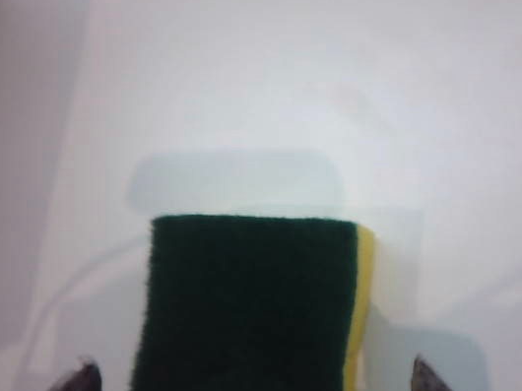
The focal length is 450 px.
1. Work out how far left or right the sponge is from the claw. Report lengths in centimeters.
0.5 centimeters to the left.
